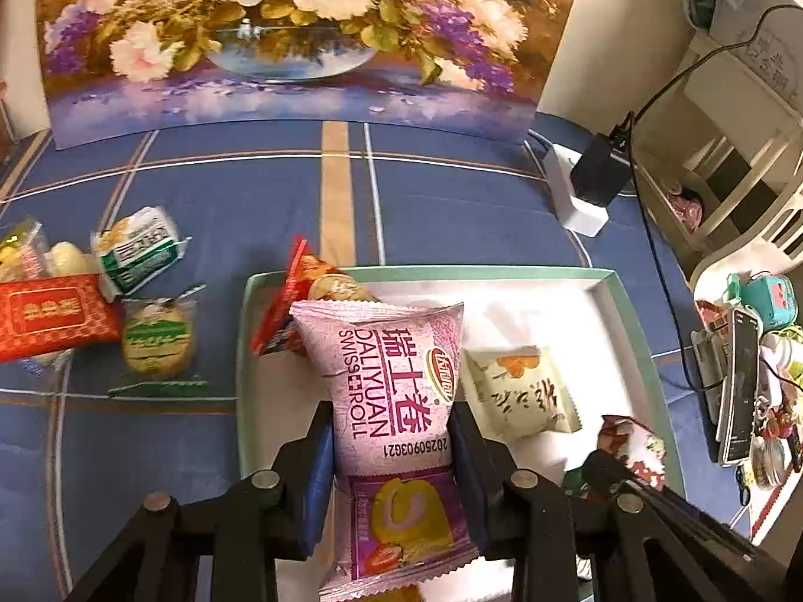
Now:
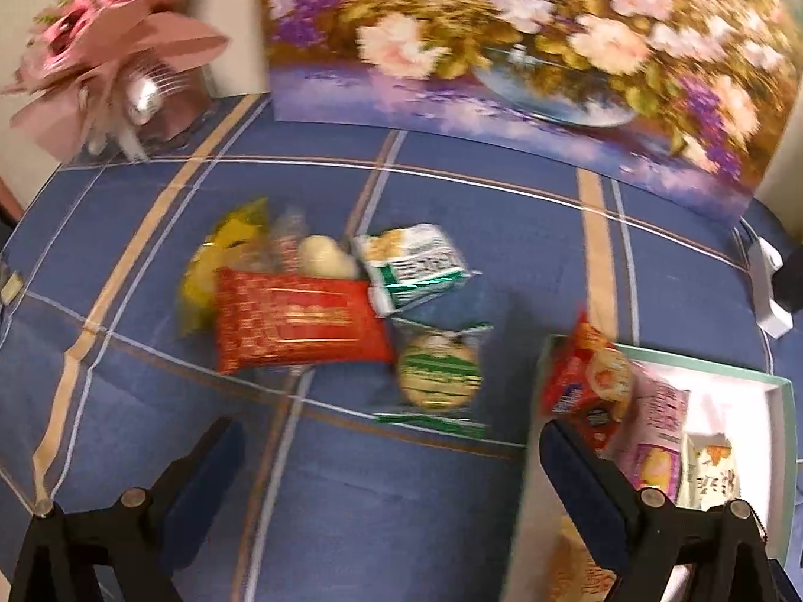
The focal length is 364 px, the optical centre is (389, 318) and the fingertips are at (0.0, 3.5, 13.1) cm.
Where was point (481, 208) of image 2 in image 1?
[217, 181]
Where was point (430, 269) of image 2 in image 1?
[145, 246]
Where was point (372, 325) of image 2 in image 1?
[100, 309]
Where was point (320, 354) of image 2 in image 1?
[55, 343]
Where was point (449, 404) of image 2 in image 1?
[161, 365]
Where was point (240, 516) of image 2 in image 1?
[44, 515]
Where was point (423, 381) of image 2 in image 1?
[139, 349]
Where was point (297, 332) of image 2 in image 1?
[32, 325]
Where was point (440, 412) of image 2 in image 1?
[159, 377]
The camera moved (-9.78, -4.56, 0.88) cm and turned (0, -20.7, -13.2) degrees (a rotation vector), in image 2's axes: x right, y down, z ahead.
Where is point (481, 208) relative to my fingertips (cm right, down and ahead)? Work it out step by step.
Match in image 1: (217, 181)
Lens distortion: too large to triangulate
Depth: about 30.2 cm
Right of the camera: about 8.1 cm
Down from the camera: about -9.7 cm
From the fingertips = (right, down, depth) - fingertips = (8.1, -9.7, 30.2) - (0.0, 3.5, 13.1) = (8.1, -13.2, 17.1) cm
Between the fingers? no
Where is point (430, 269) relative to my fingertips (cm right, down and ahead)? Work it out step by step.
Match in image 1: (145, 246)
Lens distortion: too large to triangulate
Depth: about 24.4 cm
Right of the camera = (x - centre x) * depth / focal length = (430 - 389) * 24.4 / 364 = 2.7 cm
Down from the camera = (y - centre y) * depth / focal length = (269 - 318) * 24.4 / 364 = -3.3 cm
From the fingertips = (right, down, depth) - fingertips = (2.7, -3.3, 24.4) - (0.0, 3.5, 13.1) = (2.7, -6.8, 11.3) cm
Between the fingers? no
